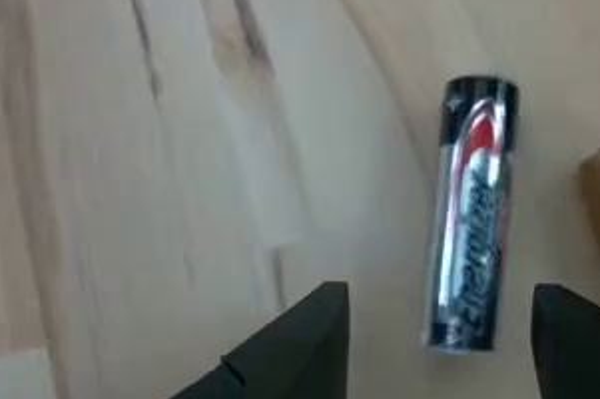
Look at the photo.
1. Can you estimate how long the silvery cylindrical battery at 479,108 is?
1) 2.6 cm
2) 1.3 cm
3) 4.9 cm
3)
2. Jaw opening for the silvery cylindrical battery at 479,108?
1.2 cm
